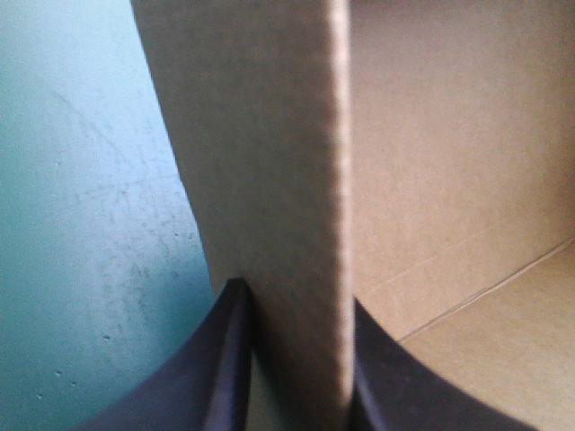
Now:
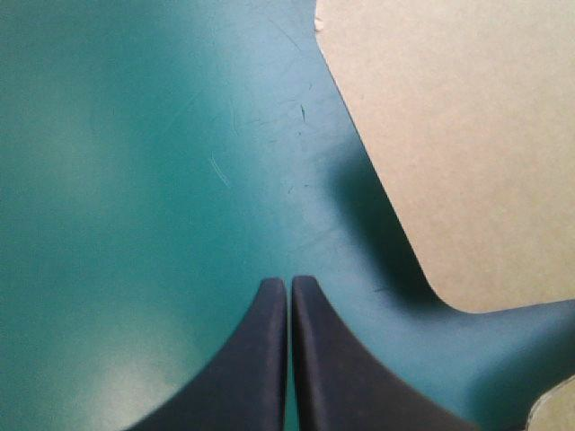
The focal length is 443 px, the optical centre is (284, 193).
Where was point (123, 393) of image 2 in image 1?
out of view
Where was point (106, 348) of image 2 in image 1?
out of view
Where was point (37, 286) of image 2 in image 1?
out of view
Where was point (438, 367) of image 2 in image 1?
out of view
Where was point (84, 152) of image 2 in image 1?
out of view
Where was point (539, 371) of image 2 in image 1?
out of view
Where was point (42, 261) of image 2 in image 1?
out of view
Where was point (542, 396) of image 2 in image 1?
out of view
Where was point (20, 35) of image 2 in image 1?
out of view
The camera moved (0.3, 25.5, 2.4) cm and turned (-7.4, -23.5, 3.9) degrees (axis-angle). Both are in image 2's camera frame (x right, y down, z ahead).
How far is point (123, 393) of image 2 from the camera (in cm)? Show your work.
Same point in image 1: out of view, so can't triangulate
Depth by eye ≈ 20.1 cm
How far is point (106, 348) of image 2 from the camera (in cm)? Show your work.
Same point in image 1: out of view, so can't triangulate
Depth by eye ≈ 20.6 cm
